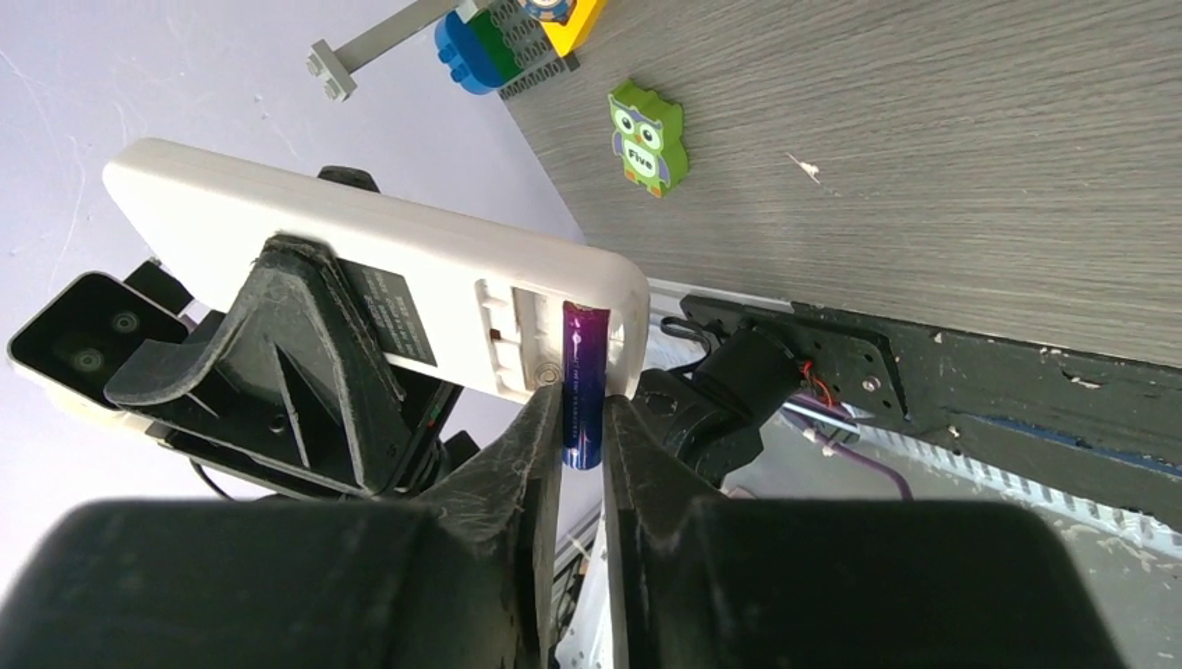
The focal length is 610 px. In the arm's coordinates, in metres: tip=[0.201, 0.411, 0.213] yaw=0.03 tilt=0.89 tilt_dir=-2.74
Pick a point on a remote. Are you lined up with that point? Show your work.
Remote: at (420, 298)
Where the gripper would land if lowered vertically: (1031, 33)
Offset right in the picture ≈ -0.037 m
Offset up in the picture ≈ 0.021 m (measured in the arm's xy plane; from this camera angle, the point appears below the landing spot)
Picture right, in the arm's axes = (cos(yaw), sin(yaw)) = (cos(0.03), sin(0.03)) = (1.000, 0.030)
Picture up, in the arm's axes = (-sin(yaw), cos(yaw)) = (-0.030, 1.000)
Move = offset right · picture right + offset up · picture up = -0.037 · (1.000, 0.030) + 0.021 · (-0.030, 1.000) = (-0.038, 0.020) m
New position = tip + move = (0.201, 0.411) + (-0.038, 0.020) = (0.163, 0.431) m
Distance to move = √((-0.038)² + 0.020²) = 0.043 m
Lined up (within 0.02 m)? 0.043 ≥ 0.02, so no
